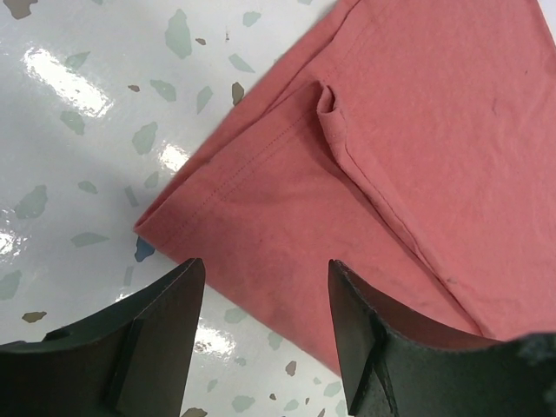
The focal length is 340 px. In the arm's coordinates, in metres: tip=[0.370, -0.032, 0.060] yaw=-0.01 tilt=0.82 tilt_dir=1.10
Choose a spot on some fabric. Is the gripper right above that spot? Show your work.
Fabric: pixel (391, 151)
Where the gripper would land: (229, 244)
Gap right in the image: about 0.120 m
Gap up in the image: about 0.055 m
Image right, in the arm's axes = (cos(yaw), sin(yaw)) = (cos(-0.01), sin(-0.01)) = (1.000, -0.010)
Image up, in the arm's axes = (-sin(yaw), cos(yaw)) = (0.010, 1.000)
Move = gap right * image right + gap up * image up = 0.120 * (1.000, -0.010) + 0.055 * (0.010, 1.000) = (0.121, 0.054) m
Target = tip + move = (0.370, -0.032) + (0.121, 0.054) = (0.491, 0.022) m
Distance to move = sqrt(0.121^2 + 0.054^2) = 0.133 m
Lined up (within 0.02 m)? 0.133 >= 0.02, so no
